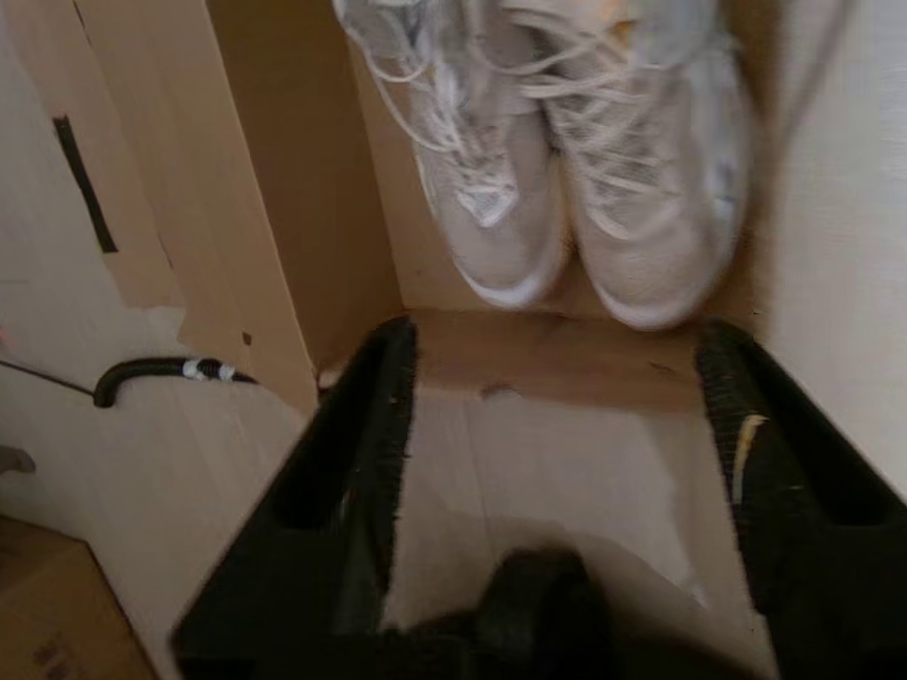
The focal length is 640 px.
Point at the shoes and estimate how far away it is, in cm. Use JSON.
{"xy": [649, 216], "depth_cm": 38.6}
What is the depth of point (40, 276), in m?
0.80
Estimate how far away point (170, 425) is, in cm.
82.1
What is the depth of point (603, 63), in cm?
33.7
